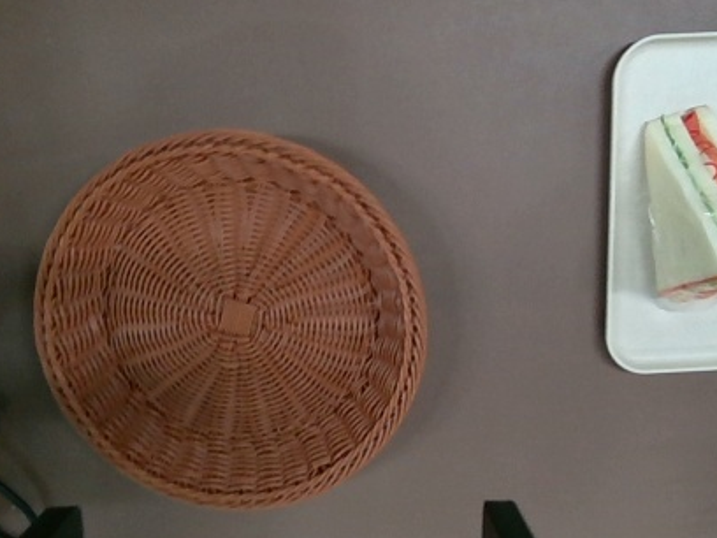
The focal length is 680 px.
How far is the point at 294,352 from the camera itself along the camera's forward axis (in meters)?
0.553

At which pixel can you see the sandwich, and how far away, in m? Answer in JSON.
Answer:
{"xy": [707, 203], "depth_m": 0.476}

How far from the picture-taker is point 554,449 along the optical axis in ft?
1.904

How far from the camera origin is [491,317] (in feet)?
1.829

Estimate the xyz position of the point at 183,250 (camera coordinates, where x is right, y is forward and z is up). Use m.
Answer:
(-0.136, 0.536, 0.014)

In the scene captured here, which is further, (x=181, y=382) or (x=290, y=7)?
(x=181, y=382)

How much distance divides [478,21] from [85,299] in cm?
36.7

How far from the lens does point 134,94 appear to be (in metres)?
0.527

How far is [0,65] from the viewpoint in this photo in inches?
20.70

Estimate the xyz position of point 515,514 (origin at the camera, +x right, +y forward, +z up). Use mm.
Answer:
(31, 134, -49)

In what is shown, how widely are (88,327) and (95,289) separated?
31mm

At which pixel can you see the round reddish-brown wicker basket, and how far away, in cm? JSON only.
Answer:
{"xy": [229, 319], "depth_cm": 54.8}

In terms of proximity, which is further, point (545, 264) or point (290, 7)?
point (545, 264)

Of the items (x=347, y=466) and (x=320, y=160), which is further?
(x=347, y=466)

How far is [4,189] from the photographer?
54.5cm

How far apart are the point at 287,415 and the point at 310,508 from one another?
0.321 feet

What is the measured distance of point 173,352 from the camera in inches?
21.88

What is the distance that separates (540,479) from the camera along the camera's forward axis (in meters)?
0.587

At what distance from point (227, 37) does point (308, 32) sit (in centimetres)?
6.1
